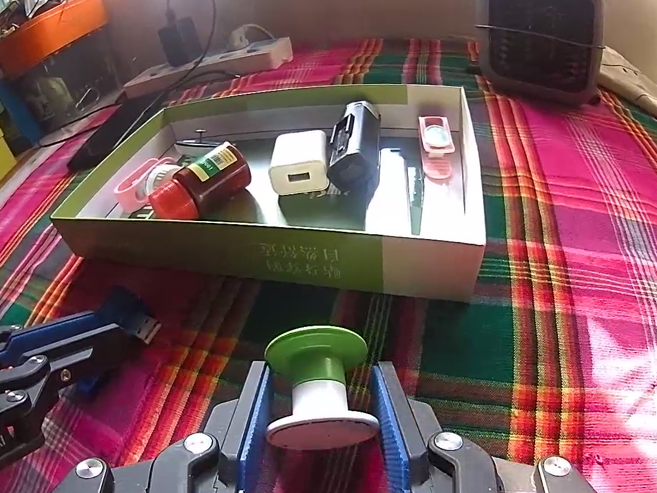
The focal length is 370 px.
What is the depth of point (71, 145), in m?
0.398
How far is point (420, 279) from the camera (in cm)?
14.2
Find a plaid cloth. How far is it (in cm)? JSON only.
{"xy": [617, 338], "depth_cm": 11.8}
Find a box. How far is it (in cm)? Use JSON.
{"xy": [421, 247], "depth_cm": 12.8}
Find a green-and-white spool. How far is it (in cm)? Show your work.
Position in the image: (315, 357)
Opposite edges: (320, 325), (322, 449)
Span in pixels = sqrt((322 - 320)^2 + (449 - 325)^2) = 124 px
Physical span: about 3.8 cm
Depth = focal length * physical span / span in pixels = 370 * 3.8 / 124 = 11.3 cm
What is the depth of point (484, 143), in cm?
22.4
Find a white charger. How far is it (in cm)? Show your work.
Position in the image: (298, 160)
Opposite edges: (270, 165), (326, 159)
Span in pixels = sqrt((326 - 270)^2 + (165 - 159)^2) = 56 px
Physical span: about 3.2 cm
Depth = focal length * physical span / span in pixels = 370 * 3.2 / 56 = 21.1 cm
